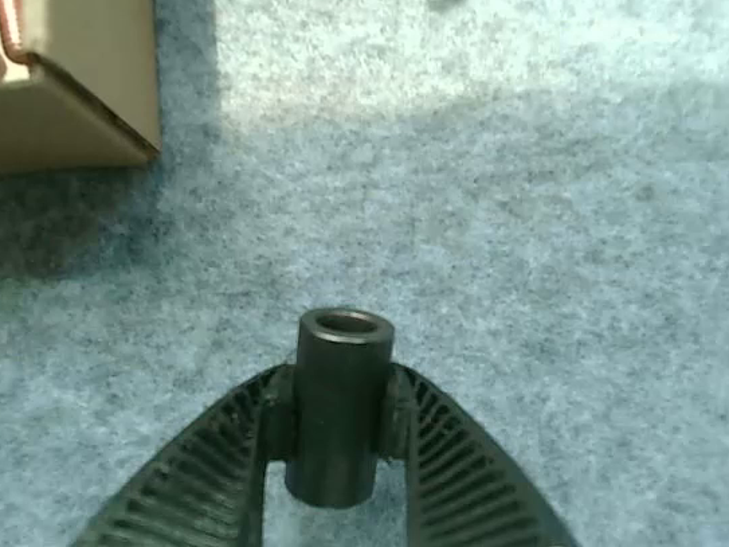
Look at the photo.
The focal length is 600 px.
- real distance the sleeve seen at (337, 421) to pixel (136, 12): 11 centimeters
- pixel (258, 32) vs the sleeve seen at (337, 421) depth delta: 4 centimeters
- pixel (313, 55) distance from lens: 16 centimeters
